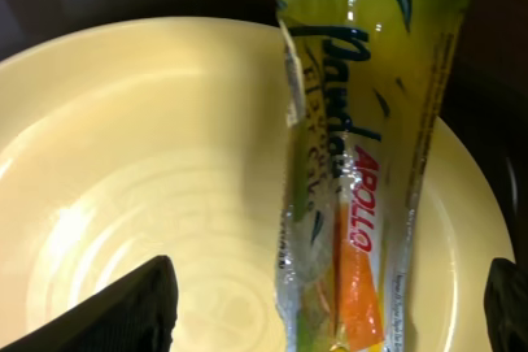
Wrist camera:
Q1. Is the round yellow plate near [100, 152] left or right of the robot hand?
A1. left

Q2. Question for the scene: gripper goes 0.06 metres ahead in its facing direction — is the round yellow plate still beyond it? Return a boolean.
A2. False

